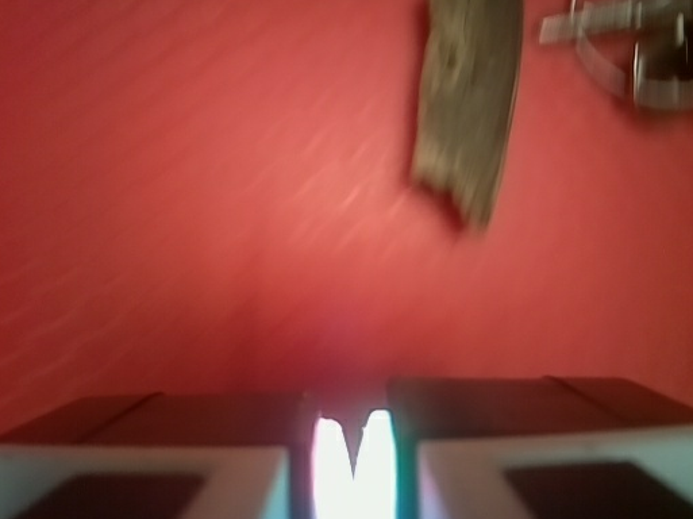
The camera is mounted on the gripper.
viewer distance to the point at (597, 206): 12.0 cm
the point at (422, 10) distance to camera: 11.9 cm
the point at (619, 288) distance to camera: 12.0 cm
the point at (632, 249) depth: 12.0 cm
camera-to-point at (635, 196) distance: 12.1 cm
